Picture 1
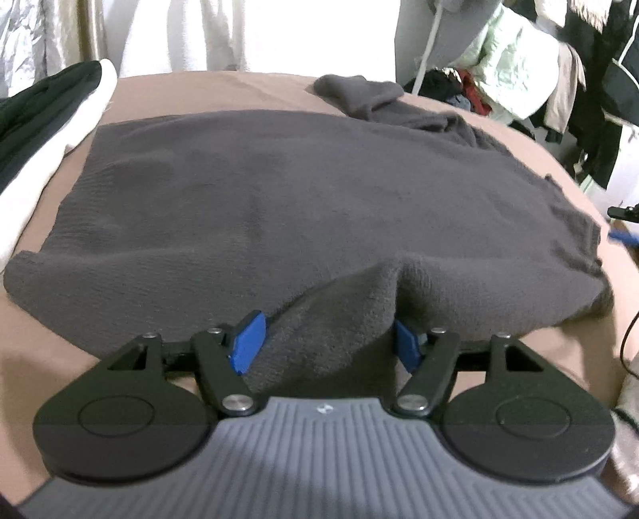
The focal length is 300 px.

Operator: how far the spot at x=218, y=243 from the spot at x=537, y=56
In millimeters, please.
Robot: About 1367 millimetres
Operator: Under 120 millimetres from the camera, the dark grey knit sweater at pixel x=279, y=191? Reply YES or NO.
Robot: NO
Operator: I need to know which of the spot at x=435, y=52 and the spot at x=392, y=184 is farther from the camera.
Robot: The spot at x=435, y=52
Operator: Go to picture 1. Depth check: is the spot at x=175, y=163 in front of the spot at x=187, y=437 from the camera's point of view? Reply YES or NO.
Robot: NO
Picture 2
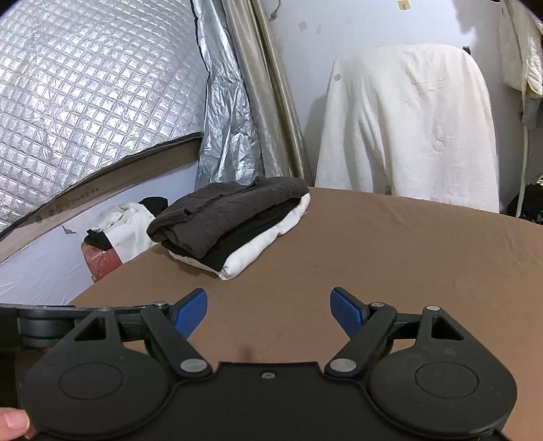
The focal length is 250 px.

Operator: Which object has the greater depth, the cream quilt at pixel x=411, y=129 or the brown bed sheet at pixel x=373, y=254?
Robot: The cream quilt
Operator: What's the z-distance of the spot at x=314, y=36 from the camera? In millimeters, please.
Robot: About 1133 millimetres
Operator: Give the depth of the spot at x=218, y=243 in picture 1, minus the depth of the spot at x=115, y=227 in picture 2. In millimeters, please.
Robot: -654 millimetres
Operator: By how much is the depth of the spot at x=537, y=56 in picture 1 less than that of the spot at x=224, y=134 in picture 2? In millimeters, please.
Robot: 599 millimetres
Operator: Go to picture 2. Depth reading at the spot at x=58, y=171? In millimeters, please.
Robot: About 788 millimetres
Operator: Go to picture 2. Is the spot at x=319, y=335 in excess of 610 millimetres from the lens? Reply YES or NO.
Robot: NO
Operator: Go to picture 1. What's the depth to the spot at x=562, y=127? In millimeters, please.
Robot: About 958 millimetres
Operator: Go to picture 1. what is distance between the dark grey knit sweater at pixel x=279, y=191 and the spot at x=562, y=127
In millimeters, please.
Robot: About 1466 millimetres
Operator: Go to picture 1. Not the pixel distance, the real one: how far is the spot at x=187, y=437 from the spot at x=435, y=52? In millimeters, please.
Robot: About 1178 millimetres
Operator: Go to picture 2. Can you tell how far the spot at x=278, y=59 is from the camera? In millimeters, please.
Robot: About 1308 millimetres
